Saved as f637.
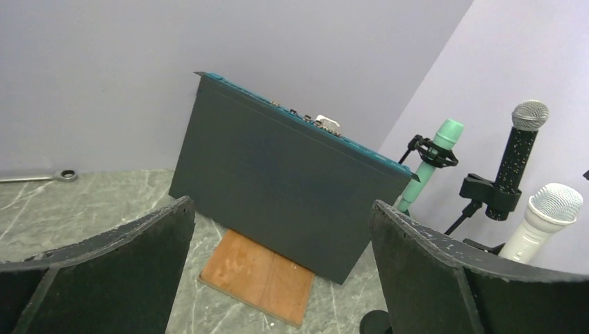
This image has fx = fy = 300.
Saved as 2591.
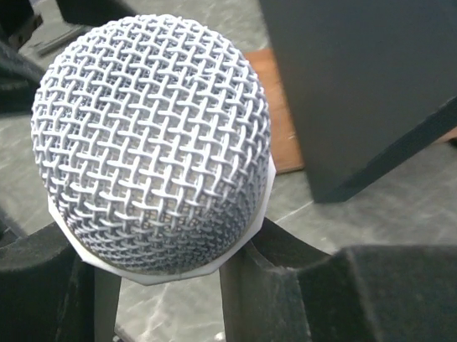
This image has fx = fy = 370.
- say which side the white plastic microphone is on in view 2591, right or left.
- left
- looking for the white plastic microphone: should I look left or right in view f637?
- right
